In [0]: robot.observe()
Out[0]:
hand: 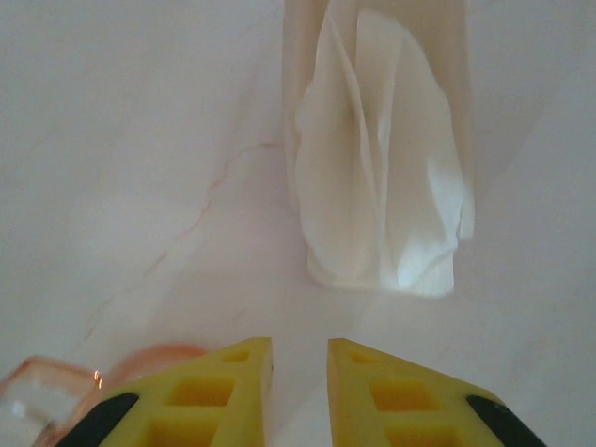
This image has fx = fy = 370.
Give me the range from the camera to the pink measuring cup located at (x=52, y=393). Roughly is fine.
165 millimeters
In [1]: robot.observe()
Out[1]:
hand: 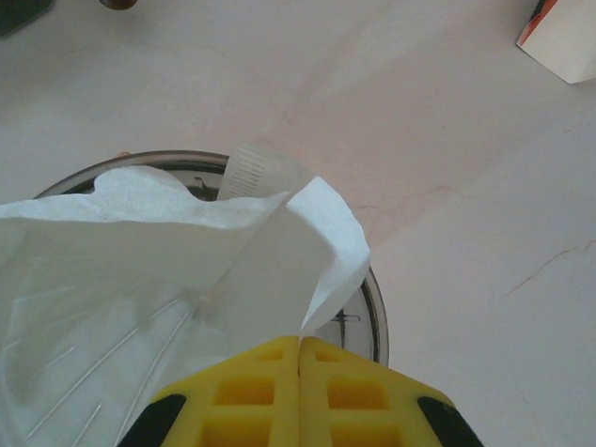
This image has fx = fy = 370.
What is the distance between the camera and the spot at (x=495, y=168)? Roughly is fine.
281 millimeters
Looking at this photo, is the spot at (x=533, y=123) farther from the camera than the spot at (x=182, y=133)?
yes
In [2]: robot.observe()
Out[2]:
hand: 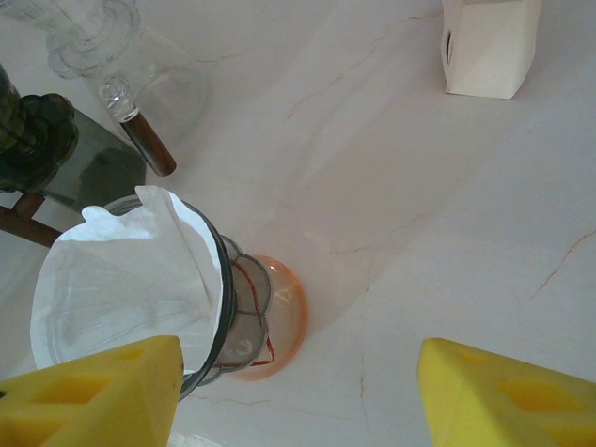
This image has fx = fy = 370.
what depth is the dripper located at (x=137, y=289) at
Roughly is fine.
190 millimeters
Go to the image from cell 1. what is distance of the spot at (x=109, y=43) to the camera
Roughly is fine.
233 millimeters
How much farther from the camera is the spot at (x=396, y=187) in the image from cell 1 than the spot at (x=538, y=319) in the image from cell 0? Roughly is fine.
55 millimeters
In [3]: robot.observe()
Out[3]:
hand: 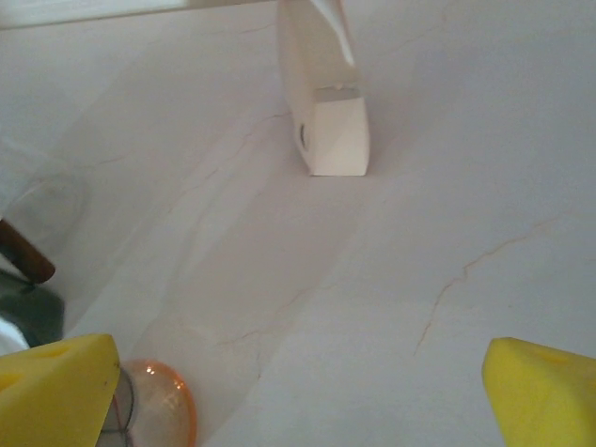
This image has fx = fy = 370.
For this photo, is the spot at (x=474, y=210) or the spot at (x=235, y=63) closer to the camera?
the spot at (x=474, y=210)
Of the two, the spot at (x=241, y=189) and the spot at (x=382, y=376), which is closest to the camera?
the spot at (x=382, y=376)
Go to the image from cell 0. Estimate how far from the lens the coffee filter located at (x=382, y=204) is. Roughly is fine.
142 millimeters
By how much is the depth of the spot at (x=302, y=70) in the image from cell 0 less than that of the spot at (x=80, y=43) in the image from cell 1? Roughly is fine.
107 millimeters
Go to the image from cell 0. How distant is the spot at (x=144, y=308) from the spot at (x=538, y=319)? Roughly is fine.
236 millimeters
